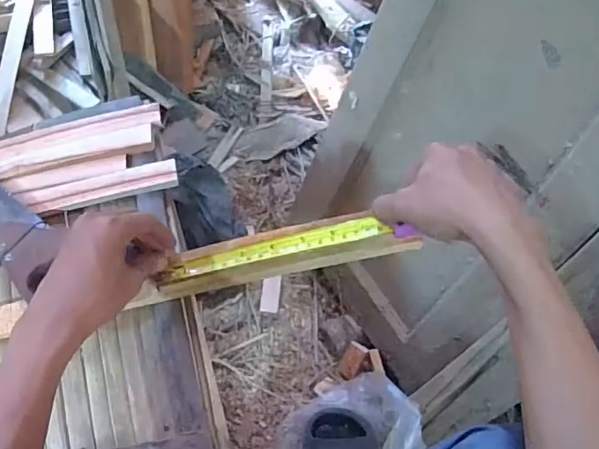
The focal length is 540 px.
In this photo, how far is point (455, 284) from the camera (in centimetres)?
64.9

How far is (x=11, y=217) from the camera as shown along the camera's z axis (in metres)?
0.47

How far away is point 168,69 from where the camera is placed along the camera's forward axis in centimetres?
98.3

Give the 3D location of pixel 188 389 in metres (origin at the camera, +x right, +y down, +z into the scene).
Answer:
(-0.090, 0.134, 0.419)

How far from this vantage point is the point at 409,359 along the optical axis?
0.73 m

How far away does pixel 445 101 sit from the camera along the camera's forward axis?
23.36 inches

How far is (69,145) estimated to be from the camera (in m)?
0.53

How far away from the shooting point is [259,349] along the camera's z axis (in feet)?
2.64

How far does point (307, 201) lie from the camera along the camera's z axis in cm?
82.4

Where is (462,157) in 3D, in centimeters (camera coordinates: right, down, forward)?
(11.6, -5.1, 37.3)

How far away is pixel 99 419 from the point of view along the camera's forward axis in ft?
1.34
